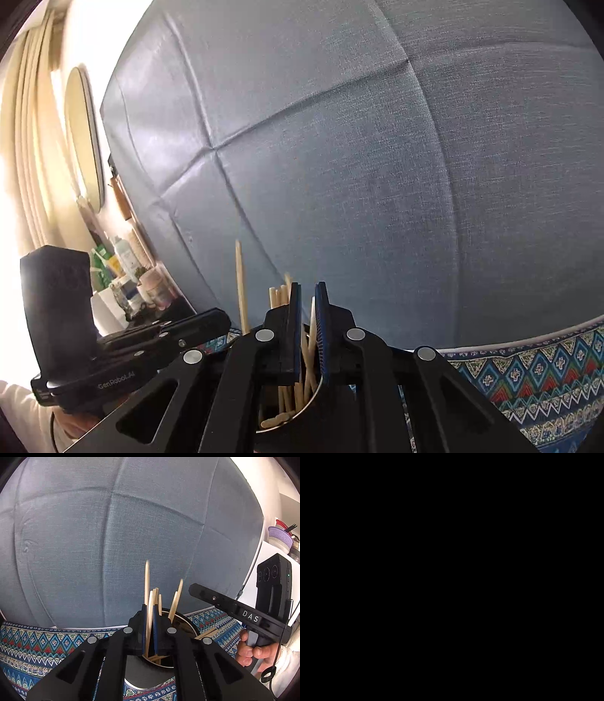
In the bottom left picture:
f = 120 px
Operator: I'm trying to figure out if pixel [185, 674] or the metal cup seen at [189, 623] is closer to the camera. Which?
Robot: pixel [185, 674]
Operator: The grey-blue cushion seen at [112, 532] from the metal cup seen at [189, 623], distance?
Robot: 0.192 meters
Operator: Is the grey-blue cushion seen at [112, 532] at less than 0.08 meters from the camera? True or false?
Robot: false
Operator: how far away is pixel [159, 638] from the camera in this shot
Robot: 0.072 meters
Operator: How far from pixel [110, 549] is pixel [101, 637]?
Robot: 0.224 meters
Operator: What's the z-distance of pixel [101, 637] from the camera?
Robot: 0.257 meters
